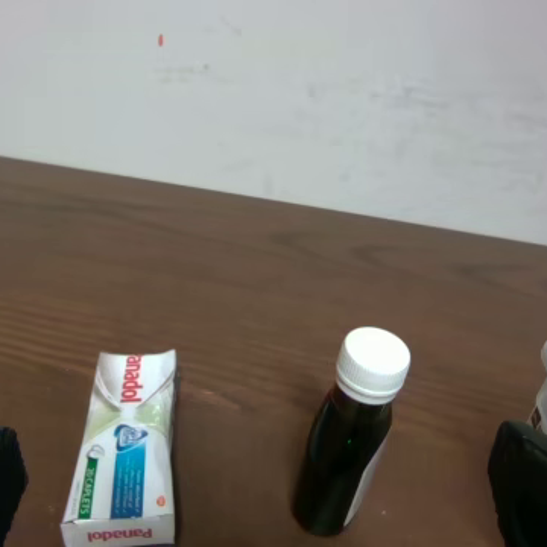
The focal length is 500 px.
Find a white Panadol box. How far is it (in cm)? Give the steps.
Location: (122, 493)
Endpoints: (81, 447), (171, 448)
Apparent size = √((171 − 81)² + (448 − 447)²) = 90 px
Real size ≈ 4.6 cm
Distance from the camera = focal length × real size ÷ apparent size = 500 × 4.6 ÷ 90 = 25.6 cm
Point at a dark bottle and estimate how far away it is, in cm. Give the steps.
Location: (351, 426)
Endpoints: (314, 419), (383, 444)
Apparent size = √((383 − 314)² + (444 − 419)²) = 73 px
Real size ≈ 3.3 cm
Distance from the camera = focal length × real size ÷ apparent size = 500 × 3.3 ÷ 73 = 22.6 cm
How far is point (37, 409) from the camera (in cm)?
31.1
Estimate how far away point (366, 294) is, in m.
0.47
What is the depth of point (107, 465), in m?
0.24
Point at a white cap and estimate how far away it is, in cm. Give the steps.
Location: (374, 354)
Endpoints: (360, 402), (384, 330)
Apparent size = √((384 − 360)² + (402 − 330)²) = 76 px
Real size ≈ 3.5 cm
Distance from the camera = focal length × real size ÷ apparent size = 500 × 3.5 ÷ 76 = 23.0 cm
